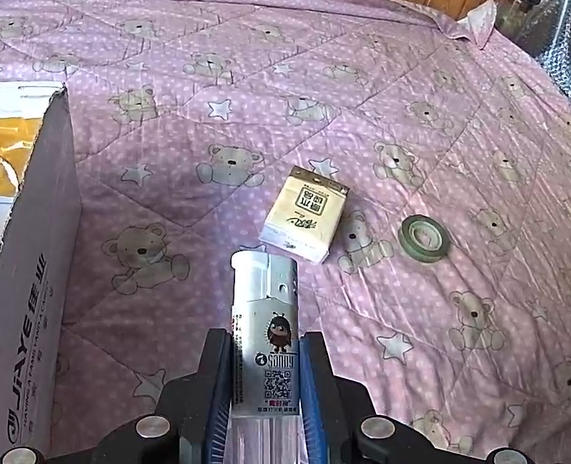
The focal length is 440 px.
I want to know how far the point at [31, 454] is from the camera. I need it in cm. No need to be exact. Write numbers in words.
six centimetres
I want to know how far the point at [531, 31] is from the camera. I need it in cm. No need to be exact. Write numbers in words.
seventy-five centimetres
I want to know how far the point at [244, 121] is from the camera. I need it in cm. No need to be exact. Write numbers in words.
forty-four centimetres
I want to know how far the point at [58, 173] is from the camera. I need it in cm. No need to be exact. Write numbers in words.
twenty-four centimetres
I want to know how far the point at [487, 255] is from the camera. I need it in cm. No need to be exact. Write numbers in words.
forty-one centimetres
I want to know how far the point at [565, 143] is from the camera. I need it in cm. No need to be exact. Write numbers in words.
sixty-one centimetres
